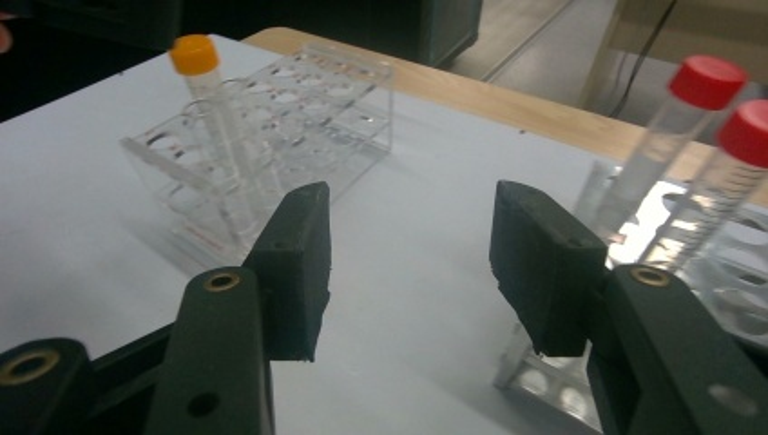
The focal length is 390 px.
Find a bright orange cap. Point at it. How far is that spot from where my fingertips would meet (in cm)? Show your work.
Where the fingertips would meet: pixel (414, 247), depth ≈ 11.2 cm
Bright orange cap: pixel (192, 51), depth ≈ 17.9 cm
Ahead = object depth − fingertip depth = 17.9 − 11.2 = 6.7 cm
Right of the fingertips ≈ -9.6 cm
Down from the fingertips ≈ -8.5 cm
Distance = √(ahead² + right² + down²) = √(6.7² + (-9.6)² + (-8.5)²) = 14.5 cm
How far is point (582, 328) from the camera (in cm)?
7.9
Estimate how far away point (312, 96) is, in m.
0.25
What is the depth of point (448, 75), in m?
0.46
